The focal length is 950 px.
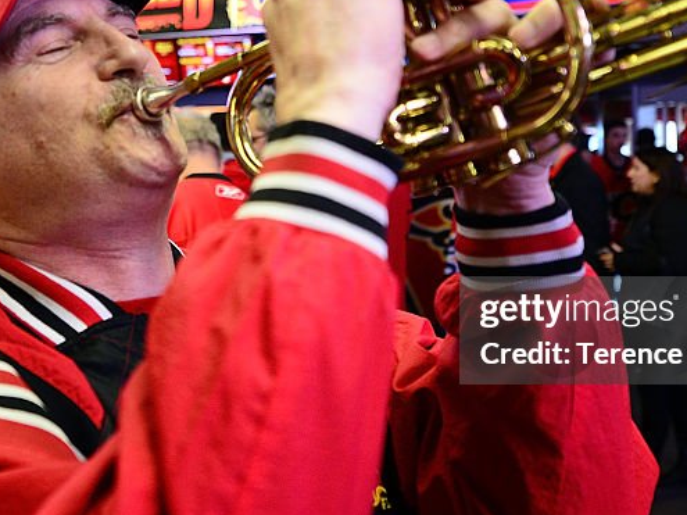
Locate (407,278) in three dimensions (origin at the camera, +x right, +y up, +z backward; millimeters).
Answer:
(271, -85, -4086)

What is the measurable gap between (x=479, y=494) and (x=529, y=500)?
0.22 feet

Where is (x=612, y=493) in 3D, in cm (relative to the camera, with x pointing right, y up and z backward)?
(34, -30, -125)

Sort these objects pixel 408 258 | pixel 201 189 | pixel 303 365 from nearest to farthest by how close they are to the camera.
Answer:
1. pixel 303 365
2. pixel 201 189
3. pixel 408 258

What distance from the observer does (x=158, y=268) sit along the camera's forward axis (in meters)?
1.27

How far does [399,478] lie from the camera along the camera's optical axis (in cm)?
136

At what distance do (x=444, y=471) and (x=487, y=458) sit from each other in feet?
0.23

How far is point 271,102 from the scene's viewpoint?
3.71 m

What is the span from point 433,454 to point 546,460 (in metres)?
0.17

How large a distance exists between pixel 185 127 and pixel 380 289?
3.14 m

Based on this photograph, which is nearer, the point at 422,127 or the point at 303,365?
the point at 303,365

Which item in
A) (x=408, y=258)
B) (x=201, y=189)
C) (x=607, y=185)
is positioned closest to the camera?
(x=201, y=189)

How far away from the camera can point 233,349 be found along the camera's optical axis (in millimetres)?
727

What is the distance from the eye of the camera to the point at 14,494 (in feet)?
2.61

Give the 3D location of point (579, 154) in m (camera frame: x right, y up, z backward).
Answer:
(1.30, 0.57, -5.25)

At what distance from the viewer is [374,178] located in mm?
777

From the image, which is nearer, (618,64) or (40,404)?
(40,404)

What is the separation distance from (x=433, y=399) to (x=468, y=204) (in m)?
0.33

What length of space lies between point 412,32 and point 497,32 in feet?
0.31

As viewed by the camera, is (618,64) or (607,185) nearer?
(618,64)

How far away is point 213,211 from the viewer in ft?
10.7

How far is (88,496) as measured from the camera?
775 millimetres

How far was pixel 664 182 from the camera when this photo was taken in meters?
5.16
